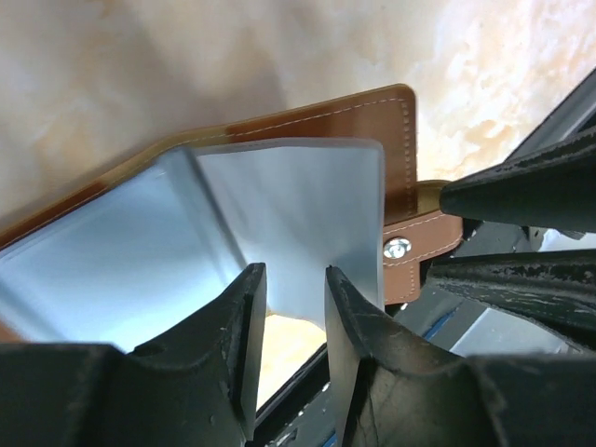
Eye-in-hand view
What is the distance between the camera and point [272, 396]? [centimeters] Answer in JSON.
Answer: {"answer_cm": 24.2}
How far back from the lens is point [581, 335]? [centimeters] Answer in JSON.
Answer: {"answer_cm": 9.9}
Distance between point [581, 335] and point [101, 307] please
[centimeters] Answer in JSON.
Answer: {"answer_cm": 14.2}
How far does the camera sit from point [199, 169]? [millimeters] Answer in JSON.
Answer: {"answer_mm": 132}
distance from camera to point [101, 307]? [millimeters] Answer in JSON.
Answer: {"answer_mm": 136}
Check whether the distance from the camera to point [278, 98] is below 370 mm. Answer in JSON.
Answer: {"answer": true}
